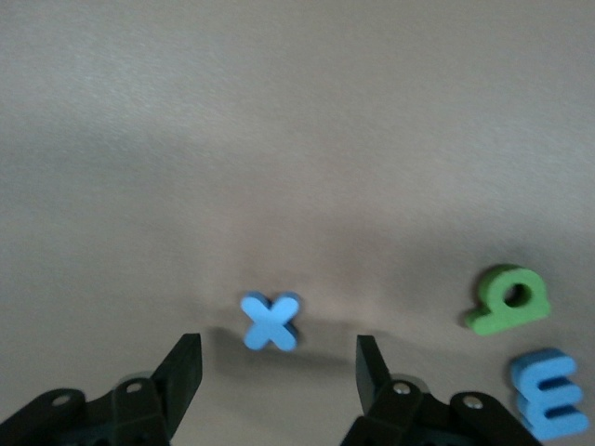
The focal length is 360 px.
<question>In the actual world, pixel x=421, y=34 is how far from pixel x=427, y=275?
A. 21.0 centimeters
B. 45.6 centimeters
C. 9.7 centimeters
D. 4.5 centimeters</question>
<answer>C</answer>
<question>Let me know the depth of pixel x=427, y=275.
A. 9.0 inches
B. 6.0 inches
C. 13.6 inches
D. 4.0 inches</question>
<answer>B</answer>
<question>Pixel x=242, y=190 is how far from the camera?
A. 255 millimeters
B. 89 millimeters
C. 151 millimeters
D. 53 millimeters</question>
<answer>C</answer>
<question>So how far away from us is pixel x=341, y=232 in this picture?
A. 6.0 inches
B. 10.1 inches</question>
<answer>A</answer>
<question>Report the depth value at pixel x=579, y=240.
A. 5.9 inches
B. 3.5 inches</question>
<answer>A</answer>
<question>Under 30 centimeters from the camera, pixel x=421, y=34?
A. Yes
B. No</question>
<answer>A</answer>
